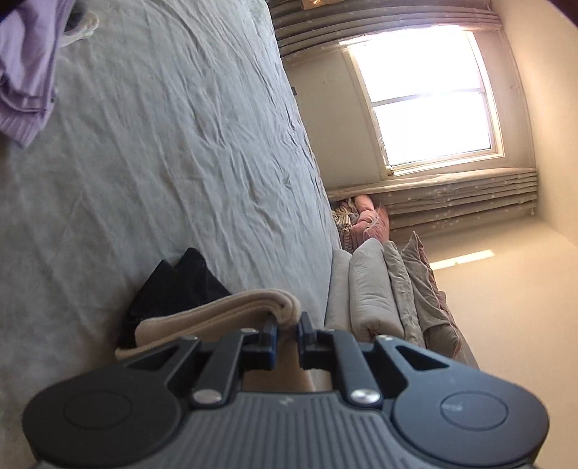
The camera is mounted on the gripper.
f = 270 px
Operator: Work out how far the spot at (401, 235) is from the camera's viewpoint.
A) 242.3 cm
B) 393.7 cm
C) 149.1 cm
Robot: A
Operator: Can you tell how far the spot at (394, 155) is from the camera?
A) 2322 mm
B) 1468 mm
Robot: A
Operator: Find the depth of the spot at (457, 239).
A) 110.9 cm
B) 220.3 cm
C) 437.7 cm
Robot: B
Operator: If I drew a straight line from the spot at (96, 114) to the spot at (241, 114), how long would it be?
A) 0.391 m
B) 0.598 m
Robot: A
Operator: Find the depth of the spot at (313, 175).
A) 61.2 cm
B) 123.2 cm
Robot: B
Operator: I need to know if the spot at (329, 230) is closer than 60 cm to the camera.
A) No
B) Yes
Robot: A
